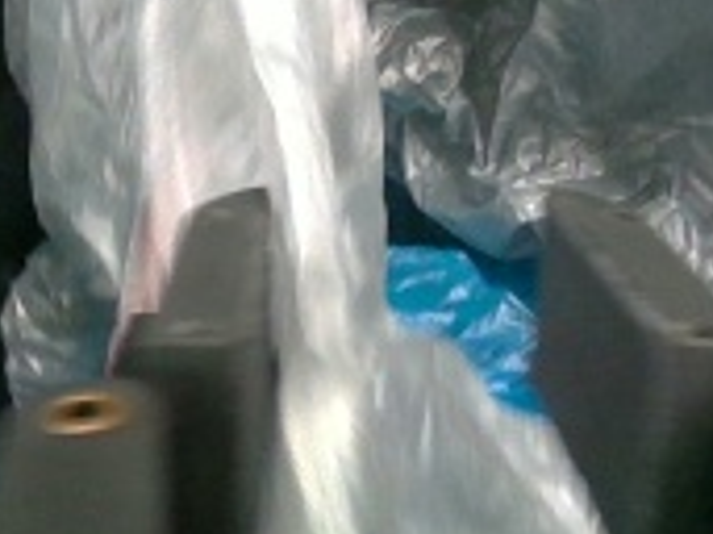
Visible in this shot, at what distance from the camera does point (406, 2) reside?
279 millimetres

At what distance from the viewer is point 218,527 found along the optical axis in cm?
7.8

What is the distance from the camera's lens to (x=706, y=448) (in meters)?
0.08

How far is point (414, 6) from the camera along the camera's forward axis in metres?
0.28

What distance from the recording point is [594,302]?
9.1cm

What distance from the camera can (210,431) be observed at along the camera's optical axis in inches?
2.98

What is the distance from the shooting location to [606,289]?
0.09 metres

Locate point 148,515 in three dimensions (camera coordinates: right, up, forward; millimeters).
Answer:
(-13, -16, 58)

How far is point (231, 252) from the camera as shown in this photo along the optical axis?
0.299 feet

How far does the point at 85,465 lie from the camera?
0.203 feet
